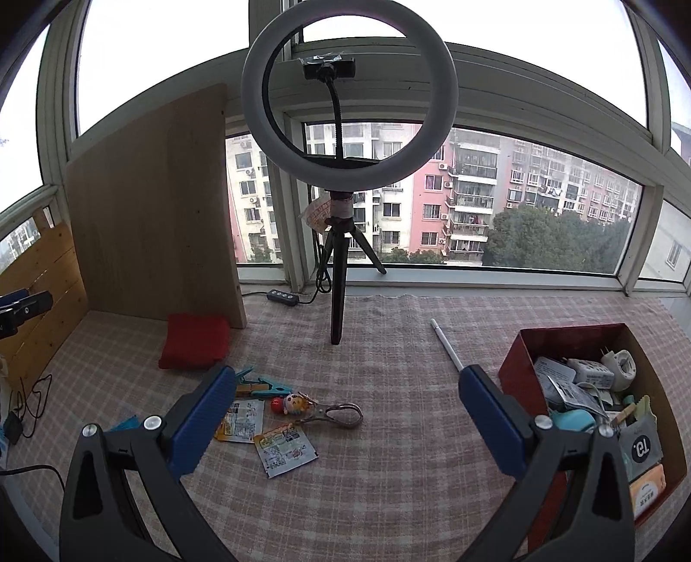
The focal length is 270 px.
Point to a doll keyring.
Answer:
(296, 404)

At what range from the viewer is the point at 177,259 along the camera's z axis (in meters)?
0.393

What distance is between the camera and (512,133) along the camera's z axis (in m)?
0.333

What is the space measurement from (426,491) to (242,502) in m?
0.199

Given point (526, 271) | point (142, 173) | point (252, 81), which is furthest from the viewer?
point (526, 271)

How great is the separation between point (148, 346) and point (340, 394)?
1.232 ft

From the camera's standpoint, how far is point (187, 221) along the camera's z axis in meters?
0.365

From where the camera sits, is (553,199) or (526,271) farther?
(526,271)

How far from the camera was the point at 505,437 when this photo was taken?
0.211 ft

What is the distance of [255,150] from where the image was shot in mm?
423

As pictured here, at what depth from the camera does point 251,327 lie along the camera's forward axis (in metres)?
0.438

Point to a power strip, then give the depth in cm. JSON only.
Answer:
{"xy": [283, 297], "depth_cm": 48.3}

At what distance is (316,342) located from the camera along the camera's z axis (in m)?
0.406

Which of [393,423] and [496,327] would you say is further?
[496,327]

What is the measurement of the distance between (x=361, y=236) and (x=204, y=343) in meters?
0.296

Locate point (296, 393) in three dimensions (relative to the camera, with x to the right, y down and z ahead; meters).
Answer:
(-0.067, 0.139, 0.328)

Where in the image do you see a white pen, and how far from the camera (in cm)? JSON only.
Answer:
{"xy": [447, 348], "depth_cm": 37.2}

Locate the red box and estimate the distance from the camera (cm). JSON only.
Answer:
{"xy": [518, 363], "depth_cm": 26.6}

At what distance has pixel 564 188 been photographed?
0.386 m

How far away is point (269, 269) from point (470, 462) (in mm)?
503

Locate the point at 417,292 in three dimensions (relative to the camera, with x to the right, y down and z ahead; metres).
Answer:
(0.136, 0.008, 0.497)

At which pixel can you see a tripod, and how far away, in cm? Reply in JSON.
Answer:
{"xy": [339, 277], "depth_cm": 38.0}
